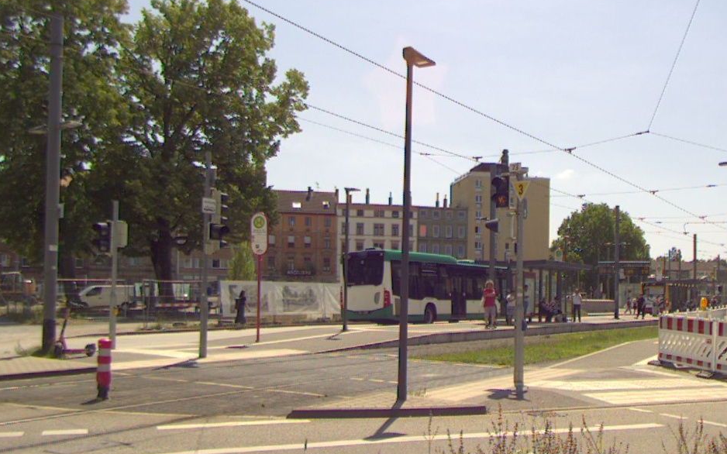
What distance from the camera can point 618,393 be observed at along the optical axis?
36.3 ft

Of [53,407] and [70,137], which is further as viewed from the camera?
[70,137]

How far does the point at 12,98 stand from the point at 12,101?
499mm

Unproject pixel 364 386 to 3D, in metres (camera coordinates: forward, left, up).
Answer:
(10.67, -0.03, -2.17)

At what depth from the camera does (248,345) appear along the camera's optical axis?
1895cm

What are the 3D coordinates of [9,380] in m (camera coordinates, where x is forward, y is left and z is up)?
(12.30, 5.52, -2.33)

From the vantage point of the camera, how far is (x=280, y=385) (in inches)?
471

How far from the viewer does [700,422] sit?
8358 millimetres

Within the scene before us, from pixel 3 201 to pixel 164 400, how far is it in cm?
3888

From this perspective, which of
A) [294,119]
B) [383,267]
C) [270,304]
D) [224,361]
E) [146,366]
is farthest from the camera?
[294,119]

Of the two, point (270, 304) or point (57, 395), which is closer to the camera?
point (57, 395)

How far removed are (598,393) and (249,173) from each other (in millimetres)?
43185

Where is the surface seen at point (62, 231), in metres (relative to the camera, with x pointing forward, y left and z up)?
(44.66, 16.89, -0.32)

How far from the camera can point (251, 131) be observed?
53.6 metres

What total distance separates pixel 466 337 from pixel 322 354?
310 inches

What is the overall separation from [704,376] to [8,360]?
12480mm

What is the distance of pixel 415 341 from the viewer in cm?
2199

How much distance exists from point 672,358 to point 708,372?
4.77ft

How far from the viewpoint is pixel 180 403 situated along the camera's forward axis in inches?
394

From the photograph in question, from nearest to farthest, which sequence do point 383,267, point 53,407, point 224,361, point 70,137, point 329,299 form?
point 53,407, point 224,361, point 383,267, point 329,299, point 70,137

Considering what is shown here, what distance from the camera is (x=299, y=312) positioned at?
125 ft

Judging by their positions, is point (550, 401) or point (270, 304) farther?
point (270, 304)

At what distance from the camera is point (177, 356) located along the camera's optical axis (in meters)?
16.3
